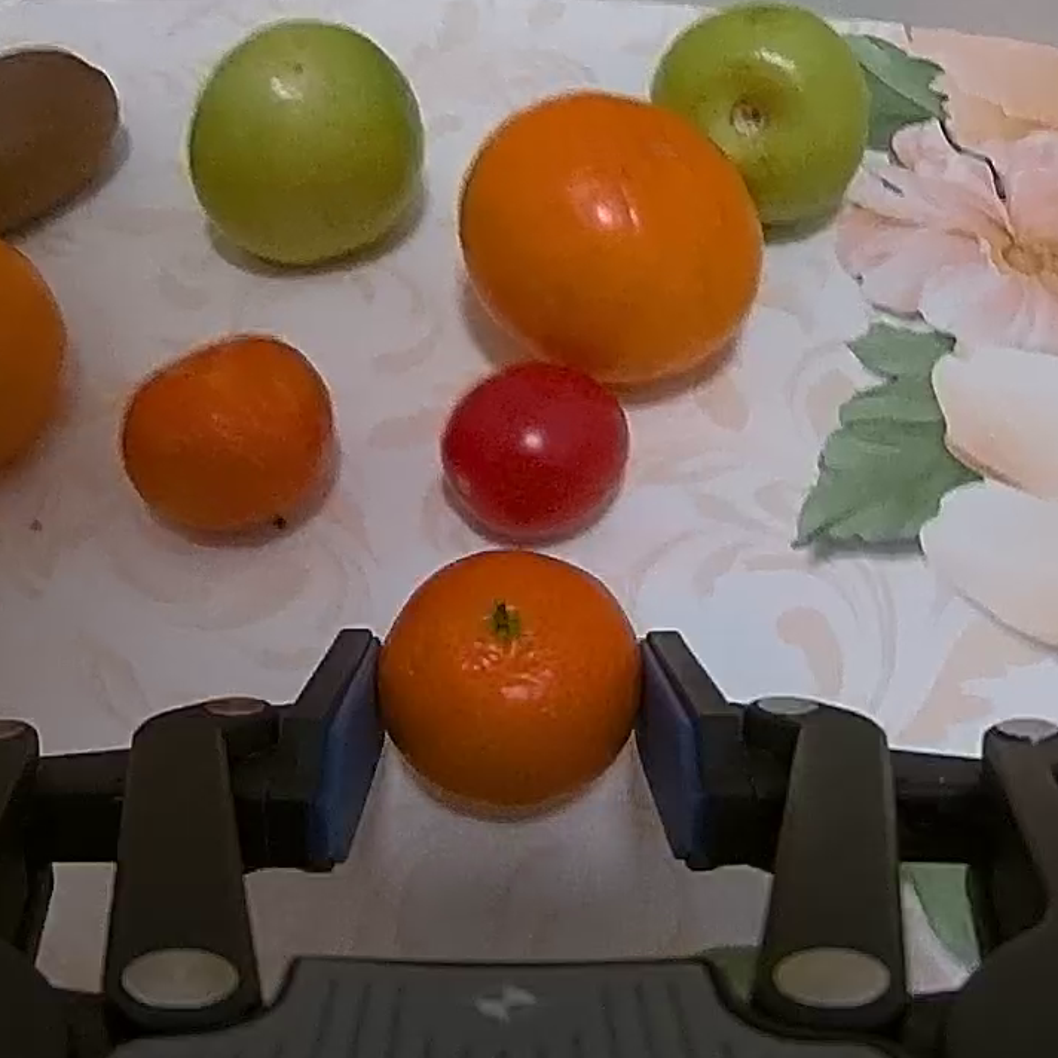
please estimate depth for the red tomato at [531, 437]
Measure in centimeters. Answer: 18.8 cm
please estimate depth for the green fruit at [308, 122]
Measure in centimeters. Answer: 22.6 cm
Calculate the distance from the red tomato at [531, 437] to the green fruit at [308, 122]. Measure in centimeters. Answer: 8.7 cm
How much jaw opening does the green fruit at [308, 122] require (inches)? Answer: 2.1 in
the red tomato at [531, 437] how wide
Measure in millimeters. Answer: 32 mm
